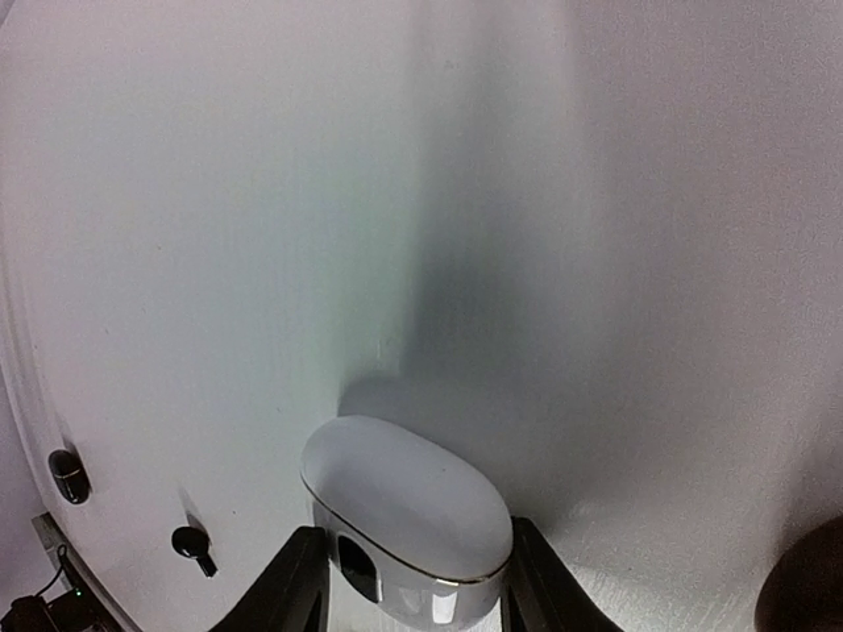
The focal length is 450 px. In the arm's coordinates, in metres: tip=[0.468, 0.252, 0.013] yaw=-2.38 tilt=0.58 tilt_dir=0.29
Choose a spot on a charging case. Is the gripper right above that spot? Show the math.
Charging case: pixel (416, 526)
Spot straight below the gripper: (409, 547)
Error right in the image ≈ 0.009 m
Error up in the image ≈ 0.018 m
Image right, in the arm's axes = (cos(yaw), sin(yaw)) = (cos(-2.38), sin(-2.38)) = (-0.724, -0.690)
Image up, in the arm's axes = (-sin(yaw), cos(yaw)) = (0.690, -0.724)
Move = error right * image right + error up * image up = 0.009 * (-0.724, -0.690) + 0.018 * (0.690, -0.724) = (0.006, -0.019) m
Goal = tip + move = (0.468, 0.252) + (0.006, -0.019) = (0.474, 0.233) m
Length of the move = sqrt(0.006^2 + (-0.019)^2) = 0.01992 m
Lined up (within 0.02 m)? 0.01992 < 0.02, so yes
